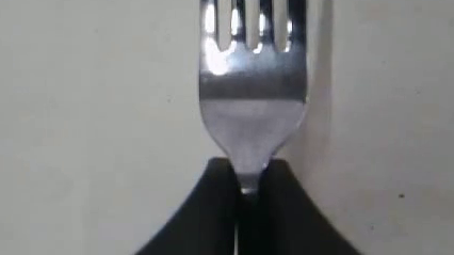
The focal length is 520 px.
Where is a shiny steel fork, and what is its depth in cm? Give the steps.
Position in the image: (252, 89)
Edge pixels: (199, 88), (306, 88)
Span in the image = 306 - 199 = 107 px
Real span ≈ 2.5 cm
Depth = focal length · real span / span in the image = 520 · 2.5 / 107 = 12.1 cm
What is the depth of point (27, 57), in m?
0.185
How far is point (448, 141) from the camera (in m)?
0.152
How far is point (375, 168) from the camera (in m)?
0.155
